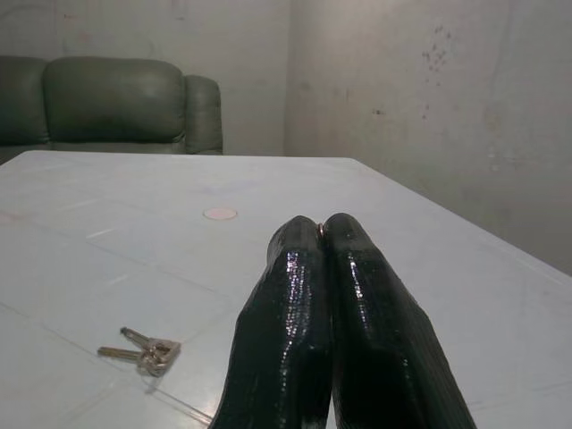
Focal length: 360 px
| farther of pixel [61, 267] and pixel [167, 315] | Pixel [61, 267]. |
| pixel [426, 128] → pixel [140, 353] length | 794 mm. |
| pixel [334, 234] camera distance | 86 mm. |
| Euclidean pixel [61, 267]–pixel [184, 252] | 122 mm. |
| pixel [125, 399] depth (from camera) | 229 mm. |
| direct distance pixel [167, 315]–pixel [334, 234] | 260 mm. |
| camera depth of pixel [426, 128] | 856 mm. |
